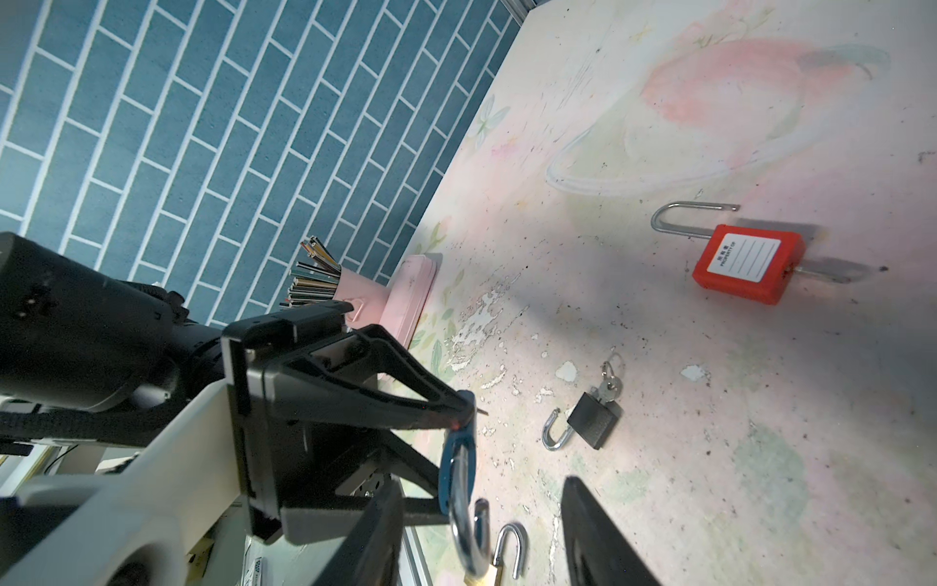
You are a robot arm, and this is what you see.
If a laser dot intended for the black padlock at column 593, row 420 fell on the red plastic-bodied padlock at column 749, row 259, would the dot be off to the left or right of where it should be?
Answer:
right
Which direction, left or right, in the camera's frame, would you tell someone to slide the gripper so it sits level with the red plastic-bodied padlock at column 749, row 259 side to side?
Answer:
right
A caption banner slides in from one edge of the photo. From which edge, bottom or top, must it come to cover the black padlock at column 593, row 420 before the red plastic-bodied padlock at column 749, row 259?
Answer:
bottom
